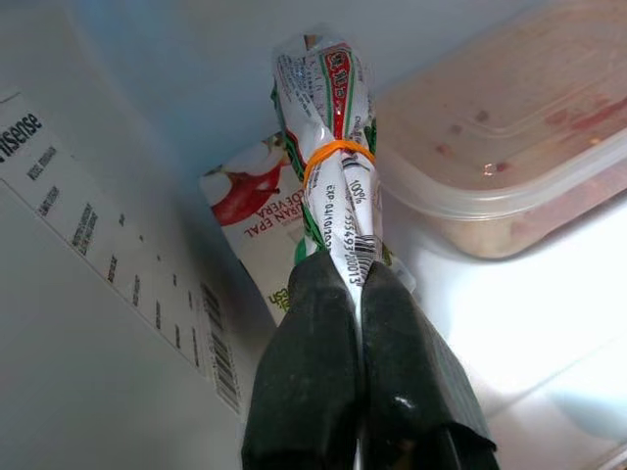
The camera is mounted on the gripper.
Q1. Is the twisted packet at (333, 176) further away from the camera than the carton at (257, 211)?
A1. no

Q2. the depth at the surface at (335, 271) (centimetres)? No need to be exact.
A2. It's 8 cm away.

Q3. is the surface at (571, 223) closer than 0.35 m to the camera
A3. yes

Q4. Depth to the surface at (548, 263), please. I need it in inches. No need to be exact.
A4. Its depth is about 8 in.

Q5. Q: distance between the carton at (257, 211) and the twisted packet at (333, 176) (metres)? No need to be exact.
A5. Close to 0.11 m.

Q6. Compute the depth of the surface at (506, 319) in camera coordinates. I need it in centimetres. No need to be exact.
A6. That's 19 cm.

